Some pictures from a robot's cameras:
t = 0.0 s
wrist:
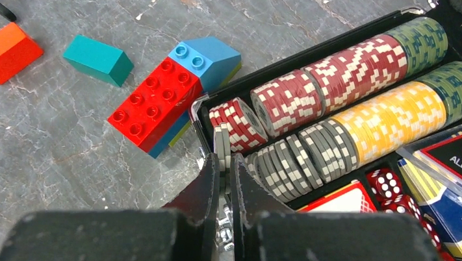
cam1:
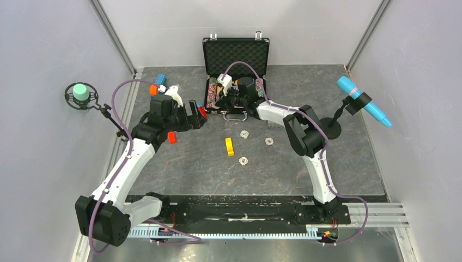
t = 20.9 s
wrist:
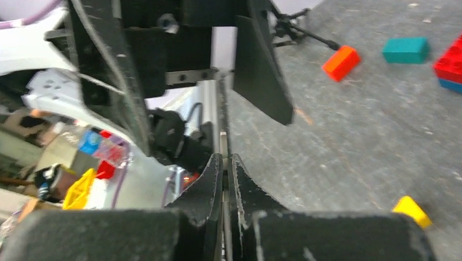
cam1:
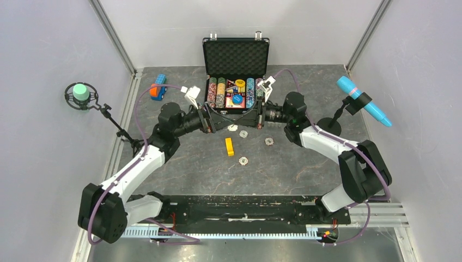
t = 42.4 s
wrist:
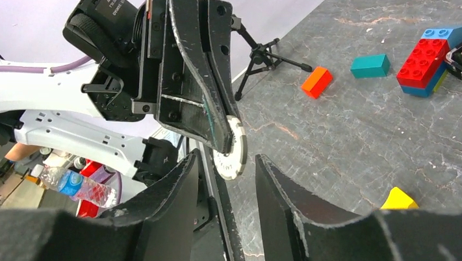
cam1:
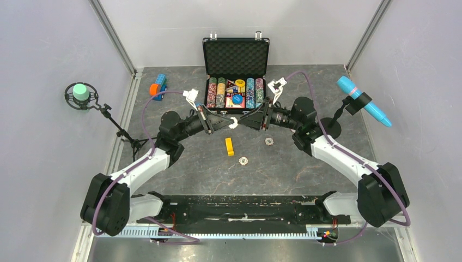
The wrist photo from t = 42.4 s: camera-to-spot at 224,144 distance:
6.5 in
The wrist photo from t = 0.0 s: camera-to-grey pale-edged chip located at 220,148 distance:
5.4 in
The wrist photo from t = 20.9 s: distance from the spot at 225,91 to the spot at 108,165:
17.8 in
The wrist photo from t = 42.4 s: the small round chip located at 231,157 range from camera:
6.6 in
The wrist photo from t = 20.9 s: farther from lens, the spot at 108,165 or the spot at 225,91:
the spot at 108,165
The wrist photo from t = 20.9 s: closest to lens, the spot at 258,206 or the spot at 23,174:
the spot at 258,206
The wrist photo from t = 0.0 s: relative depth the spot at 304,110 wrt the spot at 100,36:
-3.2 in
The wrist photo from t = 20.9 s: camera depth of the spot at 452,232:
10.4 in
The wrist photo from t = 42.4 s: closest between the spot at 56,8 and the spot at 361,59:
the spot at 361,59
